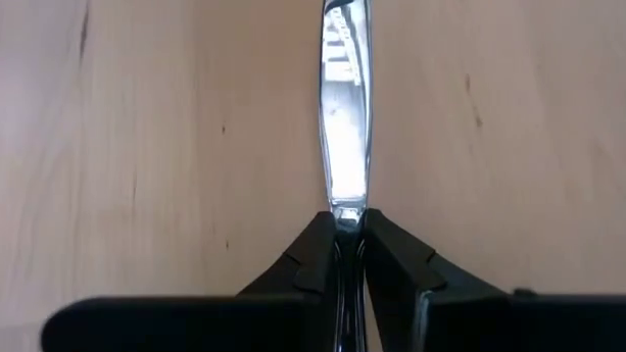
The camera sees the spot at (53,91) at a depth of 14.7cm.
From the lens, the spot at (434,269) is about 6.6cm away.
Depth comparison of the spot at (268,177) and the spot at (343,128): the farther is the spot at (268,177).
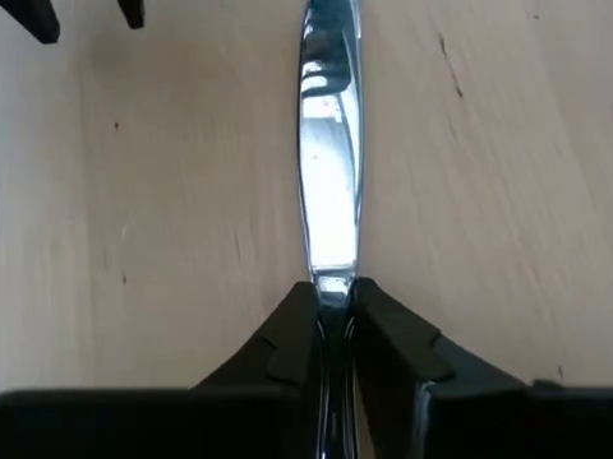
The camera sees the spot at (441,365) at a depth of 6.2cm.
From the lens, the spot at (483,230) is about 10.2cm away.
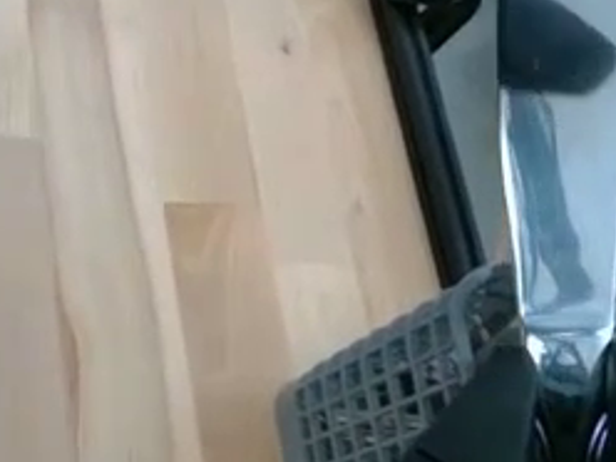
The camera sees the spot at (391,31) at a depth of 48.5cm.
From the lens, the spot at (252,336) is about 37.1cm away.
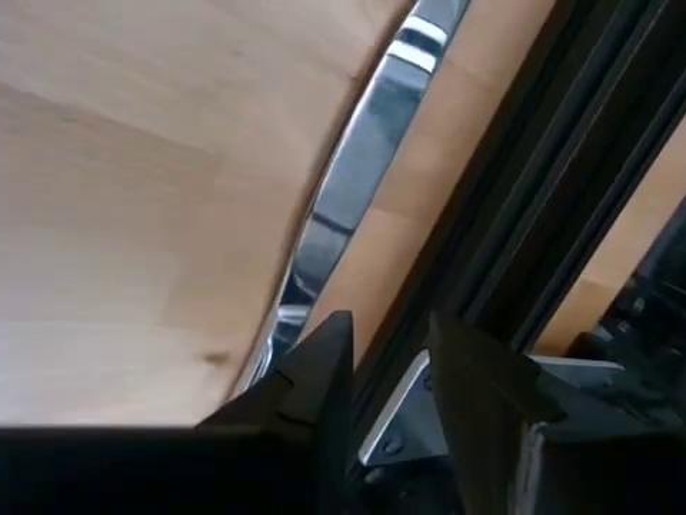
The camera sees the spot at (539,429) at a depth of 5.8cm.
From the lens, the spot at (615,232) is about 21.9cm away.
